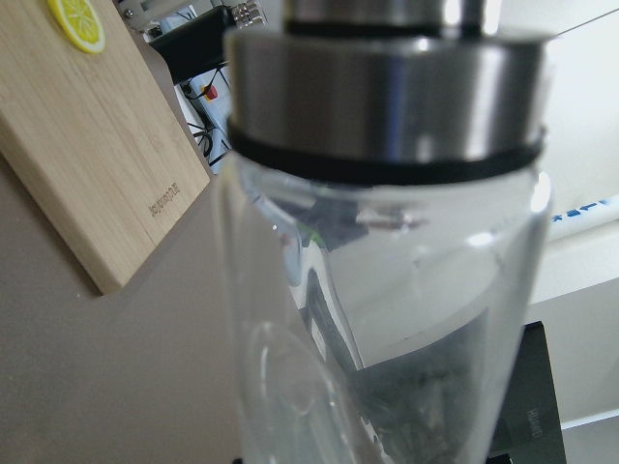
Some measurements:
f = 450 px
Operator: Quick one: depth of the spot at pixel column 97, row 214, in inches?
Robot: 12 inches
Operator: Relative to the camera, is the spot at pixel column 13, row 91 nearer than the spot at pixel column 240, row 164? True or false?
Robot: True
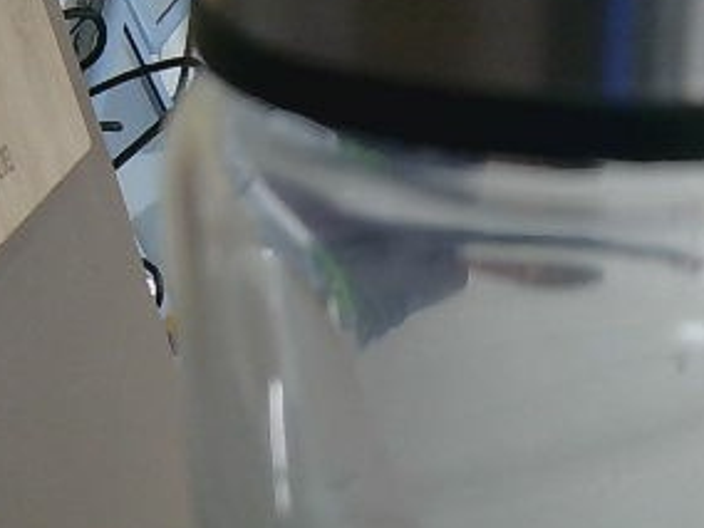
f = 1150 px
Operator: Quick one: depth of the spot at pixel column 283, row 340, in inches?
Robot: 12 inches
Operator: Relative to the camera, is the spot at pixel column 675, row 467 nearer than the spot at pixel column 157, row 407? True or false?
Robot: True
